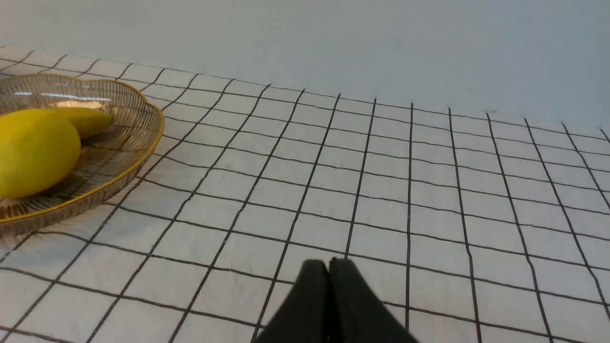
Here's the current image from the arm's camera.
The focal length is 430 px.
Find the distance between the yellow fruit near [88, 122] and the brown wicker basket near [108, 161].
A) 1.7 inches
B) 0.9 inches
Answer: A)
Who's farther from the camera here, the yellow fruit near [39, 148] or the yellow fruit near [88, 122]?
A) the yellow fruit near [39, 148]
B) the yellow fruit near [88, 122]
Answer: B)
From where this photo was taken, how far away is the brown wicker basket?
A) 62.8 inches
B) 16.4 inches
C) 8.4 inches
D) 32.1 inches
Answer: B)
